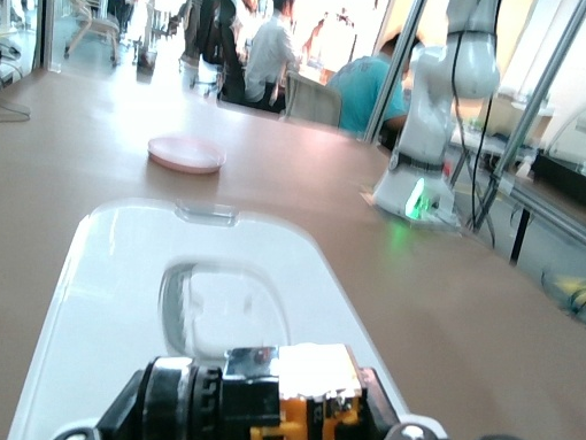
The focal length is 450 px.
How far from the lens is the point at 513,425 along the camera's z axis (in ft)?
1.780

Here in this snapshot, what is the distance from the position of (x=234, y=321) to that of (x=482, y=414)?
15.14 inches

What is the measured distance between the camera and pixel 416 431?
11.2 cm

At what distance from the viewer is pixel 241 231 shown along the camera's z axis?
1.500 ft

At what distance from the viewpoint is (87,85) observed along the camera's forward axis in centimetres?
141.9

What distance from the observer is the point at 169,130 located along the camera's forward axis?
4.027 ft

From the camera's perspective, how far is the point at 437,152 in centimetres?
105.7

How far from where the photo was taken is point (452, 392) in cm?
56.5

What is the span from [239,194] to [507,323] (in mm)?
564

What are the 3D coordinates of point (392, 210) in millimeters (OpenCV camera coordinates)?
(239, -22, 1079)

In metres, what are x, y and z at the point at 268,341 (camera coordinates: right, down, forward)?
(-0.018, 0.088, 0.321)

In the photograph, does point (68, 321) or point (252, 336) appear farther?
point (252, 336)

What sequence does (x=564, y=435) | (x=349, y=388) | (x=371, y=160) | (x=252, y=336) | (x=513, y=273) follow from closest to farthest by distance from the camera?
(x=349, y=388), (x=252, y=336), (x=564, y=435), (x=513, y=273), (x=371, y=160)

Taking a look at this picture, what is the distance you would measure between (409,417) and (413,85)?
0.797m

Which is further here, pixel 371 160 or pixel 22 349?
pixel 371 160

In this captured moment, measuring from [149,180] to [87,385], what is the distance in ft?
2.261

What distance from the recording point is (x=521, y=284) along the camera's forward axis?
0.930m

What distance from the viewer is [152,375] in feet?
0.425

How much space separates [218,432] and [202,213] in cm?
36.0

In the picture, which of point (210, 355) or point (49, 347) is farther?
point (210, 355)

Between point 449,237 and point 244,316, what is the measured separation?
2.732 feet

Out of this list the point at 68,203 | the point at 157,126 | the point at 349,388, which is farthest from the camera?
the point at 157,126

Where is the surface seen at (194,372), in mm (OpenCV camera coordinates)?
(-29, 46, 132)
